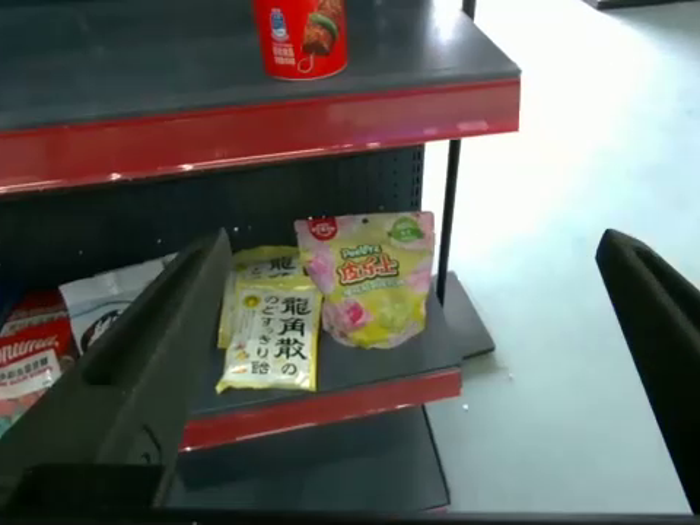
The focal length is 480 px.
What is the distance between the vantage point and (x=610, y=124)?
7.161 ft

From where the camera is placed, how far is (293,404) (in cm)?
64.7

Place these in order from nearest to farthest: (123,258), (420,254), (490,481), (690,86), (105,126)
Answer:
(105,126)
(420,254)
(123,258)
(490,481)
(690,86)

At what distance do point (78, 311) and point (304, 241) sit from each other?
35.6 centimetres

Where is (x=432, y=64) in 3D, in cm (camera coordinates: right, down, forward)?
(6.4, -15.1, 36.3)

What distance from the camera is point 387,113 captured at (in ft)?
1.140

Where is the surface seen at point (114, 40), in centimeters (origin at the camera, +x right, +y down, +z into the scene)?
(-21.2, -20.2, 44.5)

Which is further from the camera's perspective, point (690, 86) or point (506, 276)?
point (690, 86)

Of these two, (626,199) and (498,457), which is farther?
(626,199)

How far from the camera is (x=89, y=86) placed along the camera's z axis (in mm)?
363

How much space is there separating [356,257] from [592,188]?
63.58 inches

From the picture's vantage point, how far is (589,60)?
2630mm

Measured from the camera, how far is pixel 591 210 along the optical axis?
178.4cm

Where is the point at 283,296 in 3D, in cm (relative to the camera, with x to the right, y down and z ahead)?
(-9.9, 5.3, 73.6)

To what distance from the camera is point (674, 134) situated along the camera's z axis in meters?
2.127

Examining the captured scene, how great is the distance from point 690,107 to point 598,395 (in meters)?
1.852

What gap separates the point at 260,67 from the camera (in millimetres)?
373

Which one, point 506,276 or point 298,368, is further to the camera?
point 506,276

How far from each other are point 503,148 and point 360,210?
1462 mm

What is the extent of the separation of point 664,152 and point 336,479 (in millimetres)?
2011

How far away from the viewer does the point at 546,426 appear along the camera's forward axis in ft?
3.936

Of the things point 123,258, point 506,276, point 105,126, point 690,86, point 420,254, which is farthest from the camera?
point 690,86

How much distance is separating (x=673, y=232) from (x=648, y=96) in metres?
1.035
